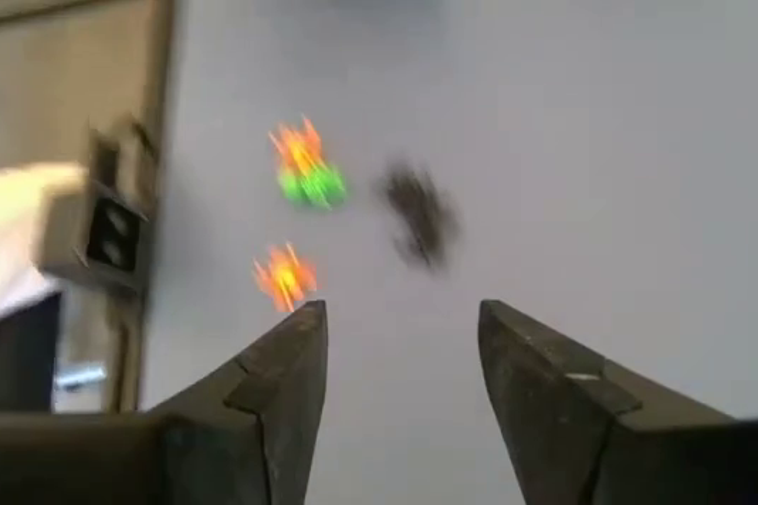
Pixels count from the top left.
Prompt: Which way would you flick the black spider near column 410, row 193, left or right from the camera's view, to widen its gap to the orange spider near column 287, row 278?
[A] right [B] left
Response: [A] right

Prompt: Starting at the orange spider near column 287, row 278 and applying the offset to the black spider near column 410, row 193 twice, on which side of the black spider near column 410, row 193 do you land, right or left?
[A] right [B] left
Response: [A] right

